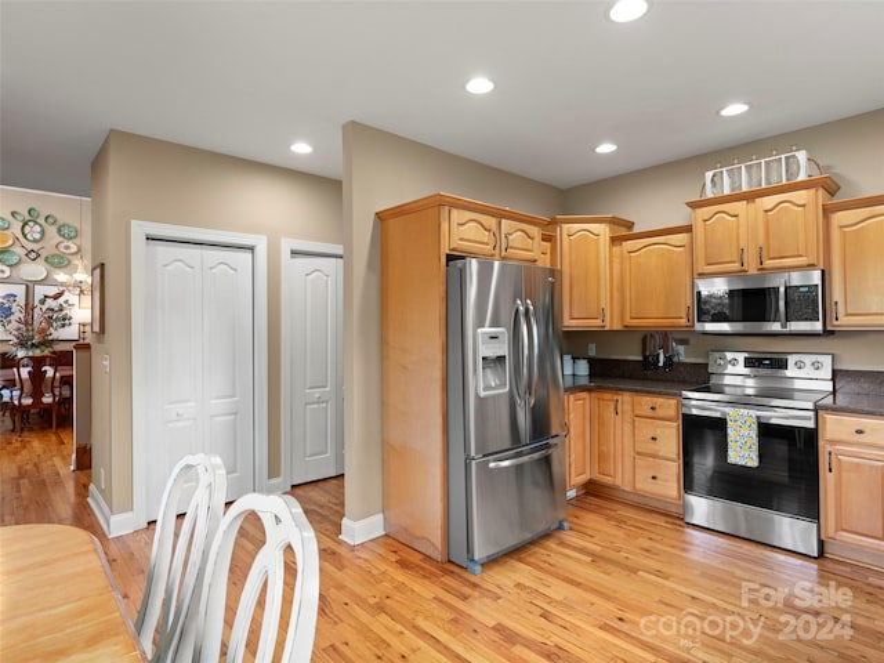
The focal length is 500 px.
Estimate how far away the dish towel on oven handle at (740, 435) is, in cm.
313.7
